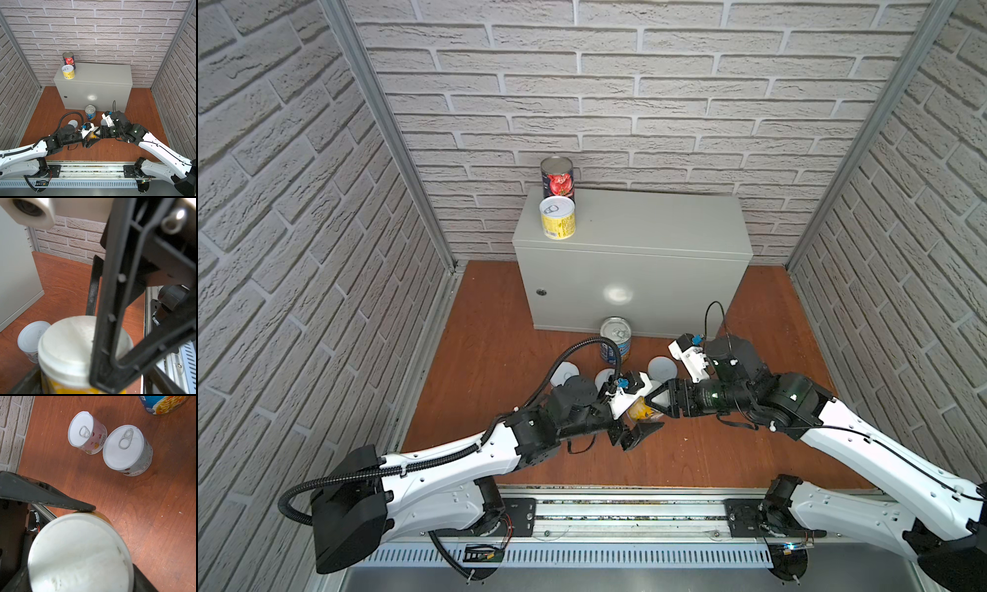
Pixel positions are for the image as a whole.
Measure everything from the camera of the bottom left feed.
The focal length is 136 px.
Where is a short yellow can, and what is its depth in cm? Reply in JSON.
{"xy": [81, 564], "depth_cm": 7.9}
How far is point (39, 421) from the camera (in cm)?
53.5
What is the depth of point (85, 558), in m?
0.079
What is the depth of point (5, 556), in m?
0.127
